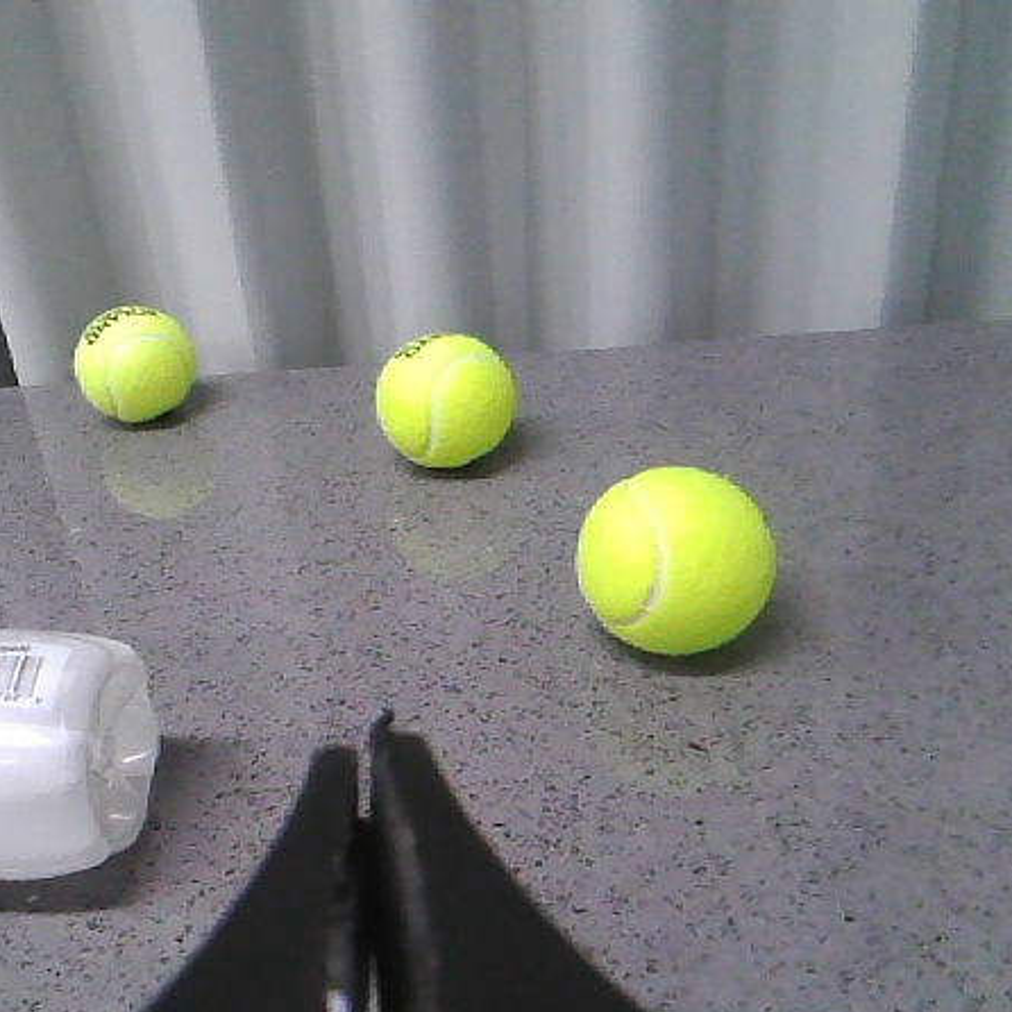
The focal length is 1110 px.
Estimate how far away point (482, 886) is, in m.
0.08
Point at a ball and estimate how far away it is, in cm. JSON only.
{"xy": [672, 554], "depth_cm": 36.8}
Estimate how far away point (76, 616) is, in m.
0.47
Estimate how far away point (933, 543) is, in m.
0.44
